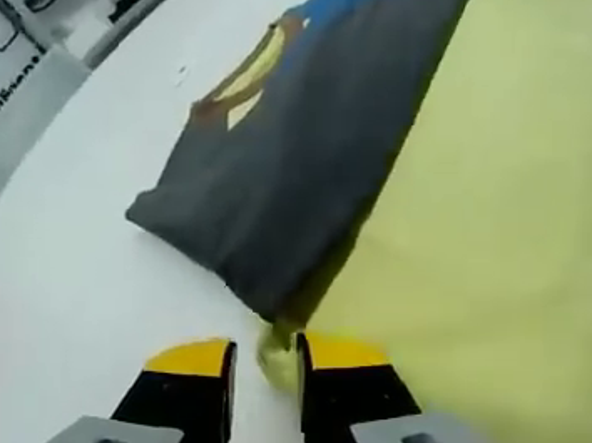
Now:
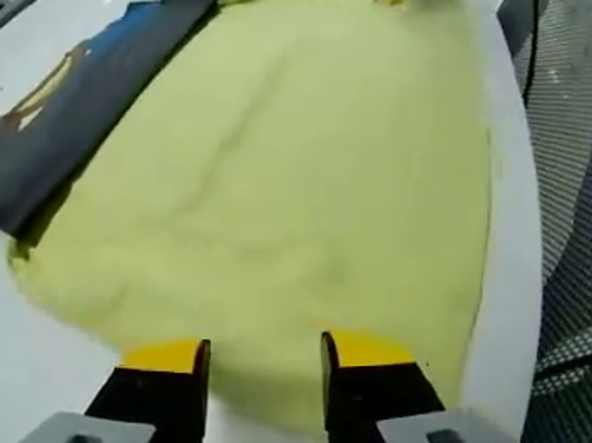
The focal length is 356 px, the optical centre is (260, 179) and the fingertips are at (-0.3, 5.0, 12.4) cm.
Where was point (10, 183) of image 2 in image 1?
[240, 217]
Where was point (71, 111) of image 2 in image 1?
[316, 104]
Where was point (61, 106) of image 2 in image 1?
[293, 95]
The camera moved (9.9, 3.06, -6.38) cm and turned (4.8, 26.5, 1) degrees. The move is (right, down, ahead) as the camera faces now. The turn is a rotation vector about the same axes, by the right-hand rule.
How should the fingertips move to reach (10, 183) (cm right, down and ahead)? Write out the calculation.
Match in image 1: (240, 217)
Lens distortion: noticeable, but triangulation still works here
Corrected for the turn = (240, 217) rotated by (-4.8, -26.5, -1) degrees = (56, 258)
Disparity in y = 258 - 183 = 75 px
Pixels from centre = 258 - 179 = 79 px
Depth = (focal length * move down - pixels from centre * move ahead) / disparity = (356 * 3.06 - 79 * (-6.38)) / 75 = (1089.36 - (-504.02)) / 75 = 1593.38 / 75 = 21.2 cm
Right of the camera ≈ -18.2 cm
Down from the camera ≈ 0.3 cm
Offset = (right, down, depth) - fingertips = (-18.2, 0.3, 21.2) - (-0.3, 5.0, 12.4) = (-17.9, -4.7, 8.8) cm
Is that point where the fingertips would close? no
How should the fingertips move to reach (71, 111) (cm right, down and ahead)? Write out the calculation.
Match in image 1: (316, 104)
Lens distortion: too large to triangulate
Estimated depth ≈ 27.2 cm
Right of the camera ≈ -16.4 cm
Down from the camera ≈ -5.9 cm
Offset = (right, down, depth) - fingertips = (-16.4, -5.9, 27.2) - (-0.3, 5.0, 12.4) = (-16.1, -10.9, 14.8) cm
Is that point where the fingertips would close? no
